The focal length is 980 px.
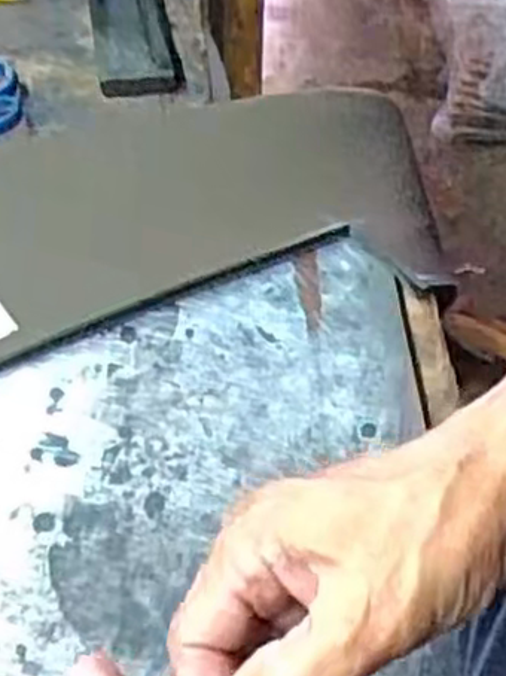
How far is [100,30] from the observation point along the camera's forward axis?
69.9 cm

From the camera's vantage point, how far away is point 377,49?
6.672 feet

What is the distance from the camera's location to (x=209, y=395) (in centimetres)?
50.9

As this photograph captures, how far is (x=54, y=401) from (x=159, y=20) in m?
0.345

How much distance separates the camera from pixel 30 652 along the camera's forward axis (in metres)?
0.444

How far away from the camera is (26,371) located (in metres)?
0.521

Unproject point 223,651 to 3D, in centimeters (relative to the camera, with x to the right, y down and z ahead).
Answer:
(-0.8, 9.4, 31.3)

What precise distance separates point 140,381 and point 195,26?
335 mm

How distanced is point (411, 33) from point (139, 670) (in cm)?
183.4

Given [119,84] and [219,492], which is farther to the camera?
[119,84]

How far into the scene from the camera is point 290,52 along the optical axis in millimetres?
2023

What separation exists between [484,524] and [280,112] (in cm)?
37.6

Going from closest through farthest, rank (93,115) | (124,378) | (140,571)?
(140,571) → (124,378) → (93,115)

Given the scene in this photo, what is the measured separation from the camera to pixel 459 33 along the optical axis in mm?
1805

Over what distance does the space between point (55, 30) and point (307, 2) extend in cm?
158.3

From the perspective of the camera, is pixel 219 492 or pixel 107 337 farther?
pixel 107 337

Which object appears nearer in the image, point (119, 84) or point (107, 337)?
point (107, 337)

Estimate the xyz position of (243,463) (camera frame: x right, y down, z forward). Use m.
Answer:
(-0.004, 0.060, 0.489)

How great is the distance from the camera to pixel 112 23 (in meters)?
0.703

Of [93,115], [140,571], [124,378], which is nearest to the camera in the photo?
[140,571]

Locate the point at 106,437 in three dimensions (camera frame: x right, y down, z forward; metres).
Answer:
(-0.072, 0.048, 0.498)

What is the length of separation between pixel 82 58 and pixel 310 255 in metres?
0.264

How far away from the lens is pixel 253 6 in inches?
62.39
